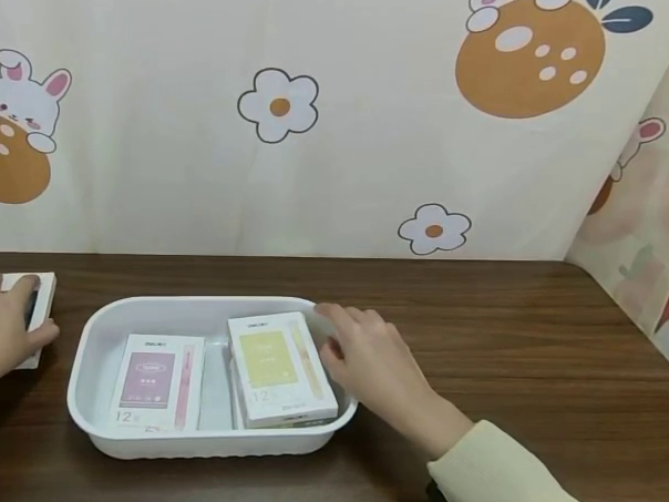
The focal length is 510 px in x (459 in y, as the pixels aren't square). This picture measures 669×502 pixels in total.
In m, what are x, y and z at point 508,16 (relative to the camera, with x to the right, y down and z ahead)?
(0.166, -0.252, 0.521)

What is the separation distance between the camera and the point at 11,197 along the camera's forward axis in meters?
0.537

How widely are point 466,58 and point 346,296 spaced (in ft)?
1.063

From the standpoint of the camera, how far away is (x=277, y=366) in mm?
472

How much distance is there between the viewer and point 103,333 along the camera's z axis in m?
0.471

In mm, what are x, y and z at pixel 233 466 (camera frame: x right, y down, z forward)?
(-87, 205, 442)

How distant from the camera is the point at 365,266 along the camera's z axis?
715 mm

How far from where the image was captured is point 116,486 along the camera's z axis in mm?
406

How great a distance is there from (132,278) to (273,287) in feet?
0.574

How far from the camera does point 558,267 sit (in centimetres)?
78.4

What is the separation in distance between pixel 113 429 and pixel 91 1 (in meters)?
0.419

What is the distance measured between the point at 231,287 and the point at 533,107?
39.6cm

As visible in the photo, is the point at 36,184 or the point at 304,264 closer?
the point at 36,184

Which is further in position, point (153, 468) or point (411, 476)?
point (411, 476)

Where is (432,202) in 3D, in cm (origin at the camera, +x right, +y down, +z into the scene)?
(12.0, -6.8, 66.9)

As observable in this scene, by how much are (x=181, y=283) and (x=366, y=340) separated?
0.882ft

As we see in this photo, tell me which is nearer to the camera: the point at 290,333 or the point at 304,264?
the point at 290,333

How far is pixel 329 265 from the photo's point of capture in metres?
0.705

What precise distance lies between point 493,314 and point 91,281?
489mm

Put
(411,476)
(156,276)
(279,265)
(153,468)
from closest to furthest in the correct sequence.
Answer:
(153,468), (411,476), (156,276), (279,265)

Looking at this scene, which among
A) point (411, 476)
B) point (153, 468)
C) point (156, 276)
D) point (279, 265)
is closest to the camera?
point (153, 468)

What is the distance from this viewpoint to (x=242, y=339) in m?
0.491

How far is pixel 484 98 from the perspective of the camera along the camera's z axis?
0.573 m
